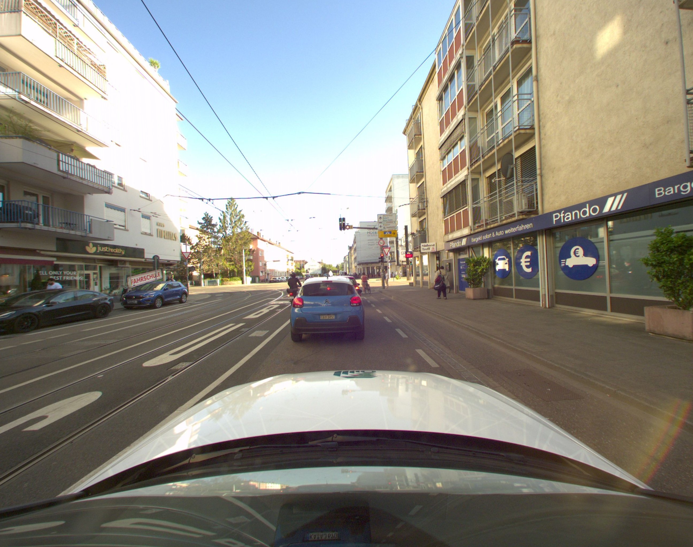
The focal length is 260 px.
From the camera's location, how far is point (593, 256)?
6.78 meters

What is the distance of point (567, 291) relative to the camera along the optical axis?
7574 mm

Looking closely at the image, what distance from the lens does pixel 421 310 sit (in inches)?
400

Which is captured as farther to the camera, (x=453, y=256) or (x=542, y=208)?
(x=453, y=256)

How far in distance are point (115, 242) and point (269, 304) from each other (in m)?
12.3

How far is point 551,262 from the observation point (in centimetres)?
811

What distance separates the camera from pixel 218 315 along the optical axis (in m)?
10.3

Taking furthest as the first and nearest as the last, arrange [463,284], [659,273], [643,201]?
[463,284] > [643,201] > [659,273]

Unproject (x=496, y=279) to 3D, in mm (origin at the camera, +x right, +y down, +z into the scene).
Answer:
(6535, 335, 11655)

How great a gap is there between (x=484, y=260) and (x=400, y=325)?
19.9ft

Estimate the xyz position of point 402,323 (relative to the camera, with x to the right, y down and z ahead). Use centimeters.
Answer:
(158, 156, 798)

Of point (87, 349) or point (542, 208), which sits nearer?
point (87, 349)

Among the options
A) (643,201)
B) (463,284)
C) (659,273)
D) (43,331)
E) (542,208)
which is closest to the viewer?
(659,273)

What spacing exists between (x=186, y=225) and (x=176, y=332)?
23.8m

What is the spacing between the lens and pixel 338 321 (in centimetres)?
561

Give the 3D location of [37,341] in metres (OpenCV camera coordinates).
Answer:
(-8.91, 1.94, 7.36)

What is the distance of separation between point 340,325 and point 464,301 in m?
7.18

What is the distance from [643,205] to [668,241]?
1129 millimetres

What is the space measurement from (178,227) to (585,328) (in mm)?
28581

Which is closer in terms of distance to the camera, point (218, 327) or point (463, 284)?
point (218, 327)

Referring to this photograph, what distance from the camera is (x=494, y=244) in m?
11.4

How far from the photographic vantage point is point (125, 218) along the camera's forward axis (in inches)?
716

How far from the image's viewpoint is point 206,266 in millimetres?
57394
